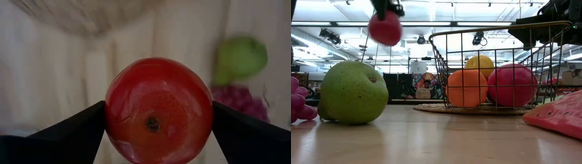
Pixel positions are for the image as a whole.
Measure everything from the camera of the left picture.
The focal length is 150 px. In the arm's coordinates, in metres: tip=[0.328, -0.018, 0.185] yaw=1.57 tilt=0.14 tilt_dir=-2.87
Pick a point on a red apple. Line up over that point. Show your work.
Red apple: at (158, 109)
Where the gripper would land: (160, 109)
Error right in the image ≈ -0.002 m
Error up in the image ≈ 0.006 m
Image right, in the arm's axes = (cos(yaw), sin(yaw)) = (cos(1.57), sin(1.57)) = (0.001, 1.000)
Image up, in the arm's axes = (-sin(yaw), cos(yaw)) = (-1.000, 0.001)
Move = error right × image right + error up × image up = -0.002 × (0.001, 1.000) + 0.006 × (-1.000, 0.001) = (-0.006, -0.002) m
Goal = tip + move = (0.328, -0.018) + (-0.006, -0.002) = (0.322, -0.020) m
Length of the move = √((-0.006)² + (-0.002)²) = 0.006 m
Lined up to begin with (within 0.02 m)? 0.006 < 0.02, so yes
